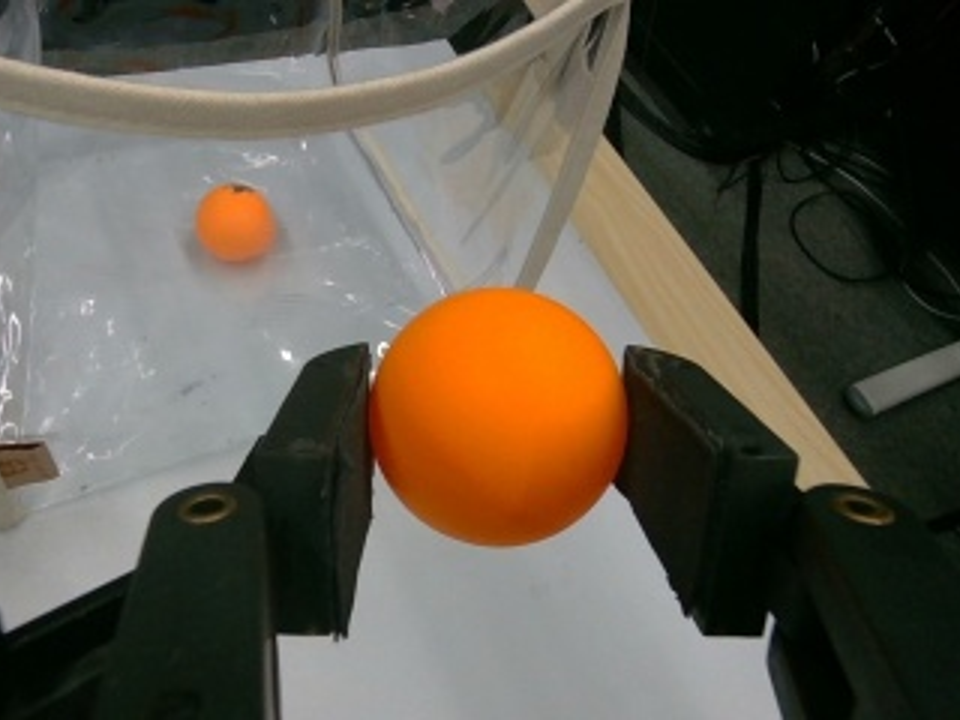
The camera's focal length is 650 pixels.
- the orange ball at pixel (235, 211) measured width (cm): 4.0
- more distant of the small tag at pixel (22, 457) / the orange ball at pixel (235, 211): orange ball
